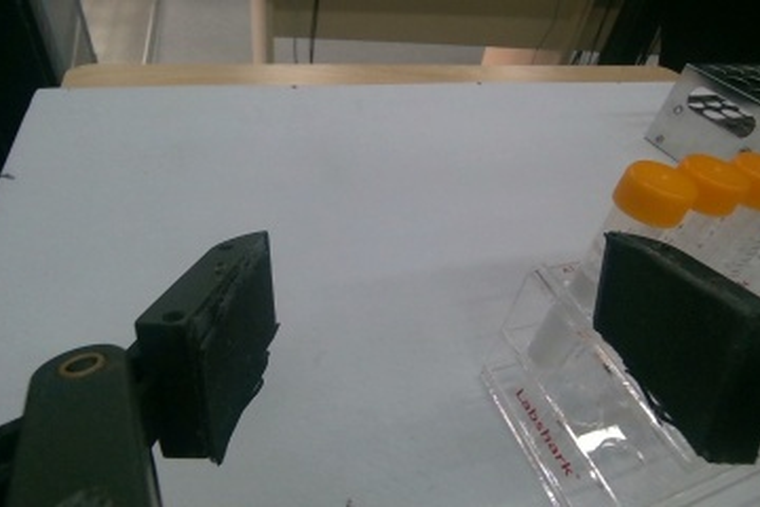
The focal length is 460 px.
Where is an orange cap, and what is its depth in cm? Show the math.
Position in the image: (653, 195)
Endpoints: (622, 175), (684, 212)
Size in the image = √((684 - 622)² + (212 - 175)²) = 72 px
Physical size ≈ 2.0 cm
Distance = focal length · physical size / size in the image = 460 · 2.0 / 72 = 12.8 cm
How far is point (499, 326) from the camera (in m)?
0.24
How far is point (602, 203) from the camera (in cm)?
35.1
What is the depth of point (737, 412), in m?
0.07
